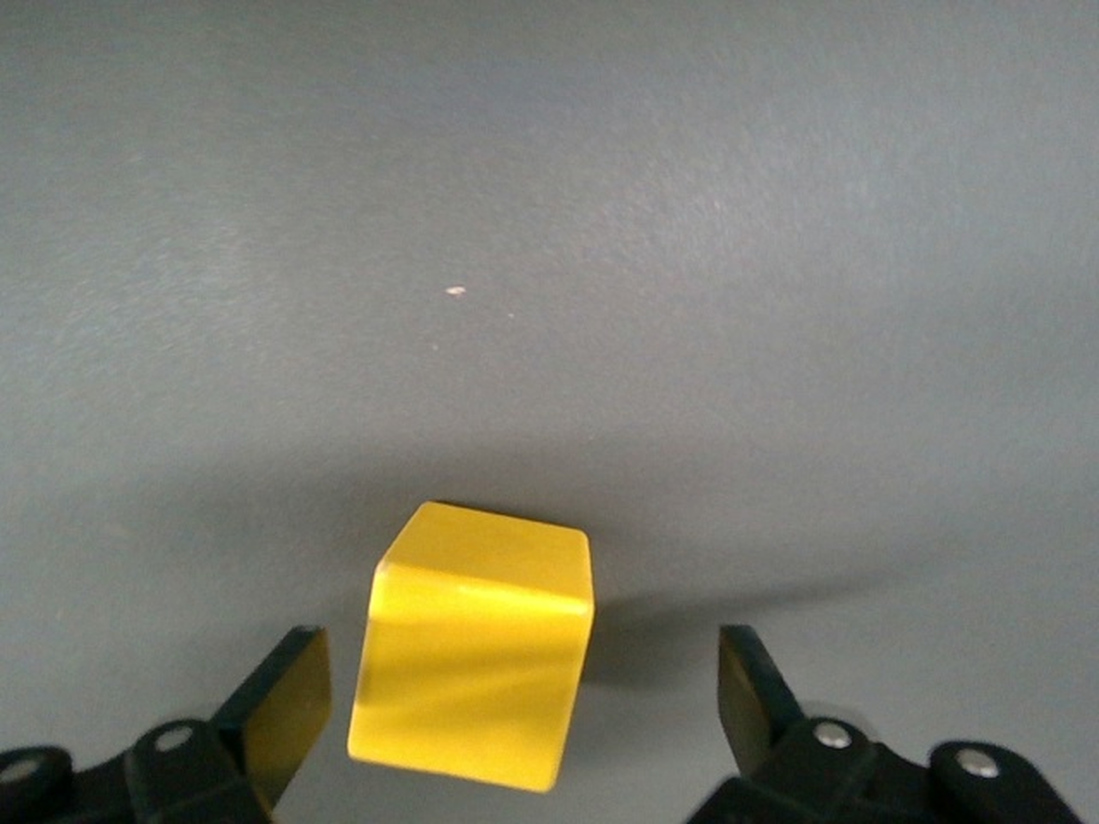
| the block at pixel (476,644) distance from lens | 14.0 centimeters. |
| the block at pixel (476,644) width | 4.7 centimeters. |
